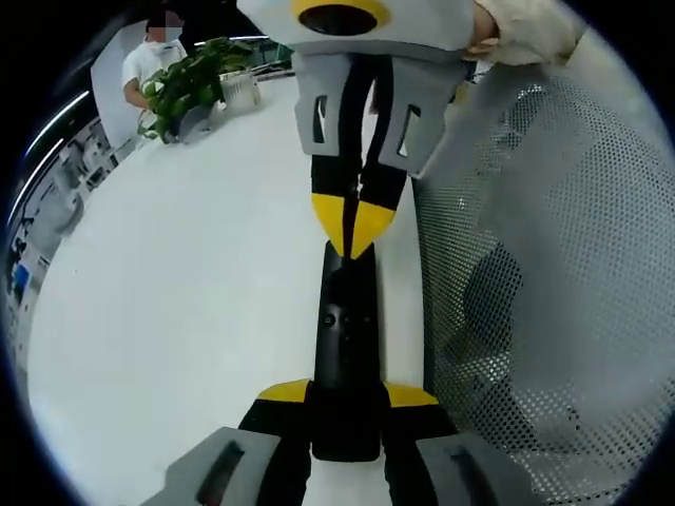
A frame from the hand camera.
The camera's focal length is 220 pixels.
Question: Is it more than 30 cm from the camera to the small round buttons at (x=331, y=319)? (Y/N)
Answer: N

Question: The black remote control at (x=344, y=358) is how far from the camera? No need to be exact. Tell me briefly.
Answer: It's about 12 cm away.

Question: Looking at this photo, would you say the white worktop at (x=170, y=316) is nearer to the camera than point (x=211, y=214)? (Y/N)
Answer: Y

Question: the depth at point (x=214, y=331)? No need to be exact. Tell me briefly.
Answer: Roughly 14 cm from the viewpoint.

